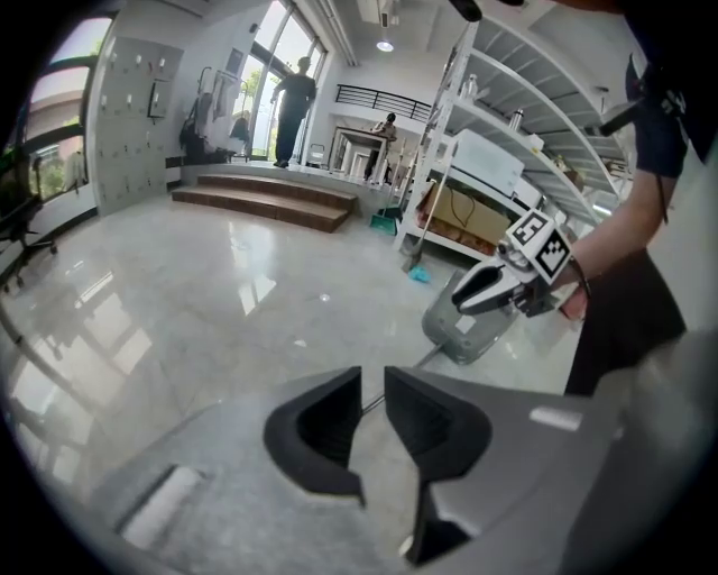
* **point-to-point distance the point at (475, 172)–the point at (379, 242) (centimetres):** 73.7
* **viewer distance to the pan seen at (465, 329) (centimetres):** 48.1
* **est. distance the pan seen at (465, 329) to the handle seen at (435, 350) (centimetres):** 12.3
